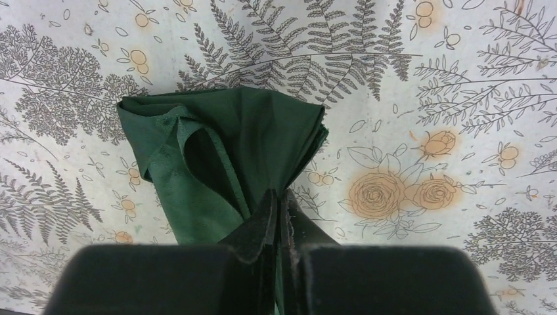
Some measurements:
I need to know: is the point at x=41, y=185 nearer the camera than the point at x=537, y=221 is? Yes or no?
no
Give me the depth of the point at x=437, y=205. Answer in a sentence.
I'd estimate 209 mm.
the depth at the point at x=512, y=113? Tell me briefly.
Close to 174 mm.
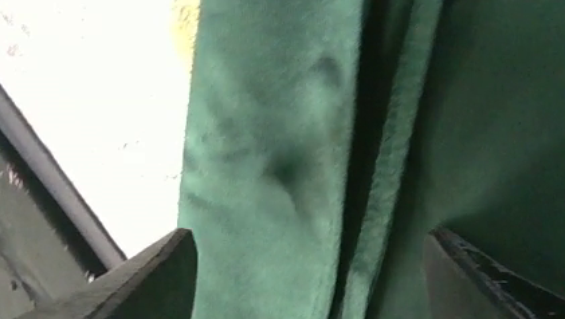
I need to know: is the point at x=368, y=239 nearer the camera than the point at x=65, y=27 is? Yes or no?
yes
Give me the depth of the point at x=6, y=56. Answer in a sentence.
I'd estimate 292 mm.
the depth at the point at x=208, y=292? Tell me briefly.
Close to 195 mm.
